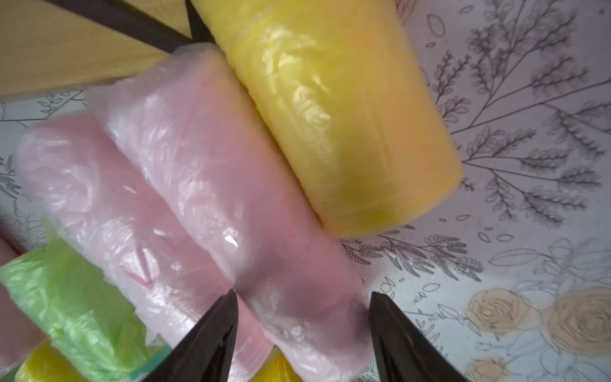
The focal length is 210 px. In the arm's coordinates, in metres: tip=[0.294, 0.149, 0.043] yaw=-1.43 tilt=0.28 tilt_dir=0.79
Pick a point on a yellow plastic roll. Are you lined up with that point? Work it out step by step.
Yellow plastic roll: pixel (323, 60)
Where the gripper would land: (302, 309)
Offset right in the image ≈ 0.007 m
Offset up in the image ≈ 0.091 m
Image right, in the arm's axes = (cos(yaw), sin(yaw)) = (cos(-1.43), sin(-1.43)) = (0.140, -0.990)
Image up, in the arm's axes = (-sin(yaw), cos(yaw)) = (0.990, 0.140)
Move = offset right · image right + offset up · image up = 0.007 · (0.140, -0.990) + 0.091 · (0.990, 0.140) = (0.091, 0.006) m
Goal = tip + move = (0.294, 0.149) + (0.091, 0.006) = (0.385, 0.155) m
Length of the move = √(0.091² + 0.006²) = 0.091 m
Lined up (within 0.02 m)? 0.091 ≥ 0.02, so no
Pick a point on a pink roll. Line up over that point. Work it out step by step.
Pink roll: pixel (113, 216)
Where the gripper would land: (302, 309)
Offset right in the image ≈ -0.087 m
Offset up in the image ≈ 0.037 m
Image right, in the arm's axes = (cos(yaw), sin(yaw)) = (cos(-1.43), sin(-1.43)) = (0.140, -0.990)
Image up, in the arm's axes = (-sin(yaw), cos(yaw)) = (0.990, 0.140)
Move = offset right · image right + offset up · image up = -0.087 · (0.140, -0.990) + 0.037 · (0.990, 0.140) = (0.024, 0.091) m
Goal = tip + move = (0.294, 0.149) + (0.024, 0.091) = (0.318, 0.240) m
Length of the move = √(0.024² + 0.091²) = 0.094 m
Already lined up (within 0.02 m)? 0.094 ≥ 0.02, so no
